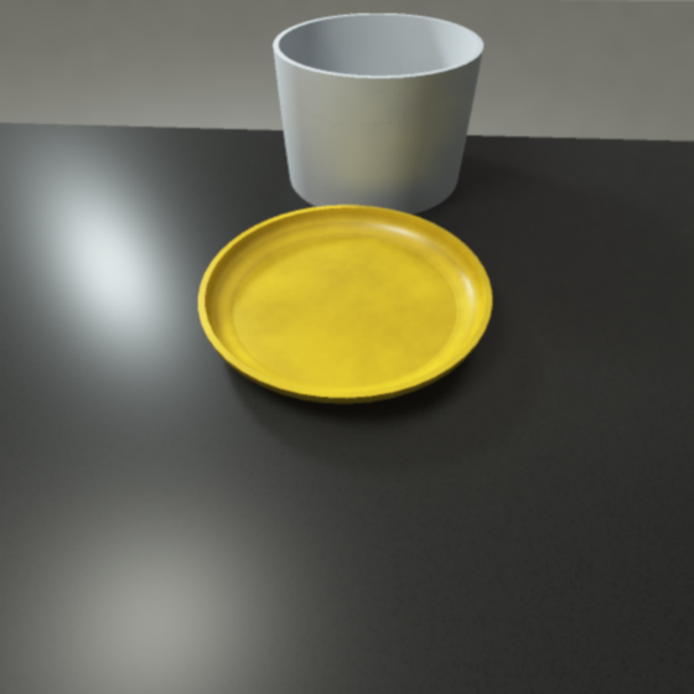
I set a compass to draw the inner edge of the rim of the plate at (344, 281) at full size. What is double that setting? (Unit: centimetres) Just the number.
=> 19
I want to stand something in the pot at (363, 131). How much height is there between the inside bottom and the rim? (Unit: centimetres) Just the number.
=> 11
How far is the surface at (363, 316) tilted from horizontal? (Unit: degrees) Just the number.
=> 0
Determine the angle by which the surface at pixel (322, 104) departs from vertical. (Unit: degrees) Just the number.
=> 1
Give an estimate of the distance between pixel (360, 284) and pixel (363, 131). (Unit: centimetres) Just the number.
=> 12
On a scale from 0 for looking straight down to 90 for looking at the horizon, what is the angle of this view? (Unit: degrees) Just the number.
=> 43
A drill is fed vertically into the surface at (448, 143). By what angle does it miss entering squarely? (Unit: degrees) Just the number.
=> 88
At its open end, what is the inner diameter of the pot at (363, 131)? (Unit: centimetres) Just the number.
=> 16
